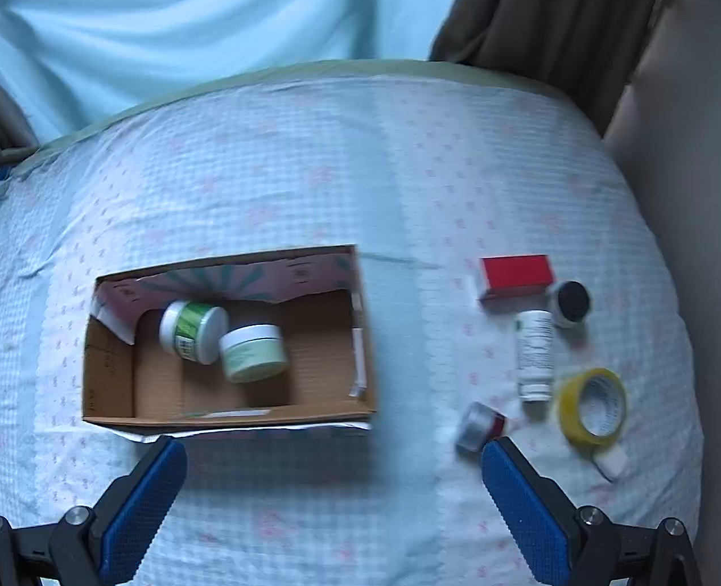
**Question:** the depth at the white bottle seen at (535,356)?
**Answer:** 14.2 inches

**Question:** How much distance separates the camera from the red box seen at (516,273)?
**Answer:** 15.8 inches

**Question:** The pale blue checked sheet seen at (275,549) is how far from the camera?
**Answer:** 12.2 inches

**Question:** I need to know which is nearer the camera, pixel (179,141) or the pale green jar seen at (253,353).
**Answer:** The pale green jar seen at (253,353)

**Question:** Camera distance of the black-lidded jar seen at (572,303)?
**Answer:** 15.0 inches

**Question:** Please tell me the depth of the green label seen at (192,331) as seen from the camera.
**Answer:** 13.5 inches

**Question:** Camera-wise, pixel (241,137) or the yellow tape roll seen at (592,405), which is closer?
**Answer:** The yellow tape roll seen at (592,405)

